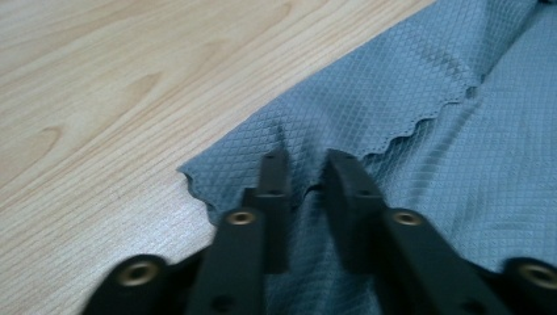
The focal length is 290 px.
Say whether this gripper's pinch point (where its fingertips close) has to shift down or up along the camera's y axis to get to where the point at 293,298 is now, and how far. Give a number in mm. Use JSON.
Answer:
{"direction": "down", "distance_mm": 33}

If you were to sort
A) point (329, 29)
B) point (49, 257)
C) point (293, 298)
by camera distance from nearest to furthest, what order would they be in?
point (293, 298) → point (49, 257) → point (329, 29)

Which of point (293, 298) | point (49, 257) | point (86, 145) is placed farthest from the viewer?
point (86, 145)

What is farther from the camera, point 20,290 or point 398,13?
point 398,13

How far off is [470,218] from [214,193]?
0.09 metres

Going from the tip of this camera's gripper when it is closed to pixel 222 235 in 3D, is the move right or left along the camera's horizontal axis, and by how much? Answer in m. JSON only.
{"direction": "left", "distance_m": 0.022}

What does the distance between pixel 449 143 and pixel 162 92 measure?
12.6cm

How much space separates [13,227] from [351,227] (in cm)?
12.8

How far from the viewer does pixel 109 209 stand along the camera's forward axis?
11.3 cm

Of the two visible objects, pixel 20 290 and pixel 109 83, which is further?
pixel 109 83

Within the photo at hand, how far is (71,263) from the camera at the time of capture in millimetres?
104

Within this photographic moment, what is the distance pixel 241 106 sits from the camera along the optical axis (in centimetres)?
13.3

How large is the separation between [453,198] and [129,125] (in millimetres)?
135

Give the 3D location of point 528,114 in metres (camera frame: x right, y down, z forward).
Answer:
(0.099, -0.017, 0.112)

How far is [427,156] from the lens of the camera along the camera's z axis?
0.331 ft

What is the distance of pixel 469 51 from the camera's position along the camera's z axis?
0.13m

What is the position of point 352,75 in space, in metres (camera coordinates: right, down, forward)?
(0.032, -0.035, 0.122)

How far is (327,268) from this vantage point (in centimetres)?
8.5

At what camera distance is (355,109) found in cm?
11.1

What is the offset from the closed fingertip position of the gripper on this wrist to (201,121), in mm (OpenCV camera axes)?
(-45, -24, 16)

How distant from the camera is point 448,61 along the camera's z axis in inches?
4.94

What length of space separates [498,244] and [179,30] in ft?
0.56

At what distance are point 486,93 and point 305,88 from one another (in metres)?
0.08

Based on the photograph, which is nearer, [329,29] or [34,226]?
[34,226]

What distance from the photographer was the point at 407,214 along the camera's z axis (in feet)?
0.23

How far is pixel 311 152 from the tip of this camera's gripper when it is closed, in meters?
0.02

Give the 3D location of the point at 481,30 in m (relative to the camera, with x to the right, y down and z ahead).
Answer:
(0.097, -0.061, 0.136)
